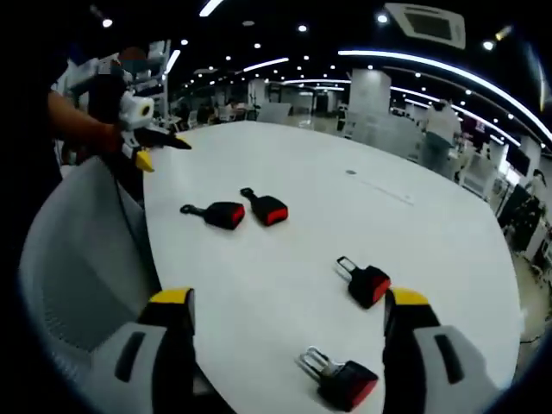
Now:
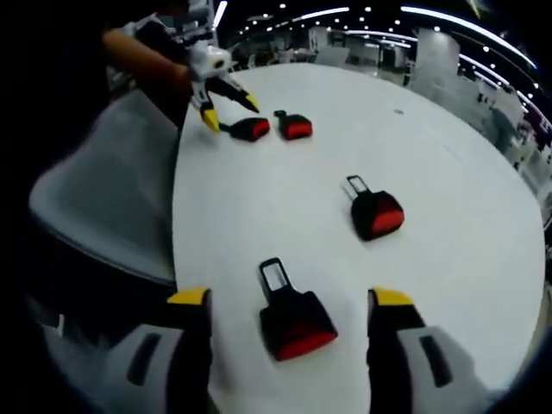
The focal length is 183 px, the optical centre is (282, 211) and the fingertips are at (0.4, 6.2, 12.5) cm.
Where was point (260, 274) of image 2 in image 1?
[302, 363]
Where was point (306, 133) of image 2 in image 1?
[283, 217]
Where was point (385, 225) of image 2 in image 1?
[380, 293]
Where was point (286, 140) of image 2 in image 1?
[264, 225]
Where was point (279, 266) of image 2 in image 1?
[316, 352]
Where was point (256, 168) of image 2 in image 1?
[246, 261]
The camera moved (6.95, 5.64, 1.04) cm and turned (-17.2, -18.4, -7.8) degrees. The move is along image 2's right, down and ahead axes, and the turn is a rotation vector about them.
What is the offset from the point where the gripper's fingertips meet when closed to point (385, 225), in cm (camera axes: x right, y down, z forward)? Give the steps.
Same point in image 1: (380, 293)
Lens distortion: too large to triangulate
Estimated depth ≈ 15.9 cm
Right of the camera ≈ 10.2 cm
Down from the camera ≈ 1.4 cm
From the fingertips = (right, down, depth) - fingertips = (10.2, 1.4, 15.9) - (0.4, 6.2, 12.5) = (9.8, -4.8, 3.4) cm
If I closed now, would that point be between the fingertips? no
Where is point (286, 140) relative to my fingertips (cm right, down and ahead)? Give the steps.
Same point in image 1: (264, 225)
Lens distortion: small
With the camera's turn undone = (264, 225) rotated by (17.2, 18.4, 7.8) degrees = (326, 170)
Disparity in x = 326 - 286 = 40 px
Pixels from centre = 326 - 282 = 44 px
Depth = (focal length · move right - pixels from centre · move ahead) / disparity = (183 · 6.95 - 44 · 1.04) / 40 = (1271.85 - 45.76) / 40 = 1226.09 / 40 = 30.7 cm
Right of the camera ≈ 0.8 cm
Down from the camera ≈ -12.7 cm
From the fingertips = (right, down, depth) - fingertips = (0.8, -12.7, 30.7) - (0.4, 6.2, 12.5) = (0.4, -18.9, 18.2) cm
If I closed now, would that point be between the fingertips? no
